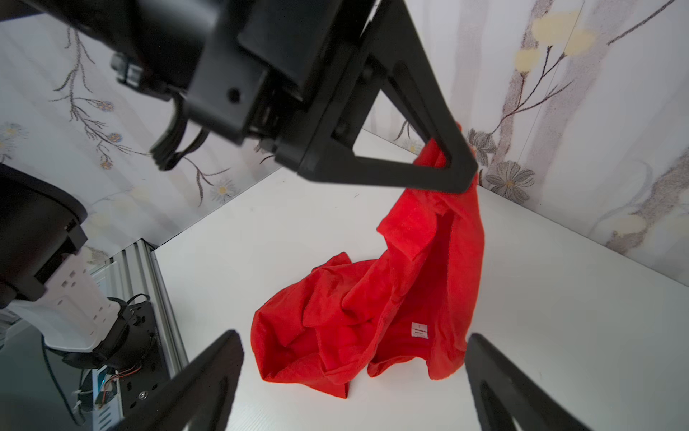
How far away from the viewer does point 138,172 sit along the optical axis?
0.613m

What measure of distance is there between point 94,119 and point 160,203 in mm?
226

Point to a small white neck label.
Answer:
(420, 330)

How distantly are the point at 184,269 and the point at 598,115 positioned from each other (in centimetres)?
88.0

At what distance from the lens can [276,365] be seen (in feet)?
1.260

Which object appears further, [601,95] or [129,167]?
[129,167]

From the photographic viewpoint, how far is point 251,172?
2.640ft

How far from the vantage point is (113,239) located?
64.1 cm

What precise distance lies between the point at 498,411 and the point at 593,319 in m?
0.476

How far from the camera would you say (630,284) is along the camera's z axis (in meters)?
0.410

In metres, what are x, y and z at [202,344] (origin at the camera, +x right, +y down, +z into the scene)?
(-0.290, 0.247, 0.480)

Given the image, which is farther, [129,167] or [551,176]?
[129,167]

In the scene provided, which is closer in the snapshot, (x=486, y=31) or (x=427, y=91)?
(x=427, y=91)

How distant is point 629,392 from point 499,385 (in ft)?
1.510

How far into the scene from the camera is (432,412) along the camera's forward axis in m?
0.354

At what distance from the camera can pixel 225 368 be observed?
0.087 meters

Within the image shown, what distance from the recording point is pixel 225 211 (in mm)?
722

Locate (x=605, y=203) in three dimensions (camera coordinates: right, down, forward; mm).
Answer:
(466, -13, 436)
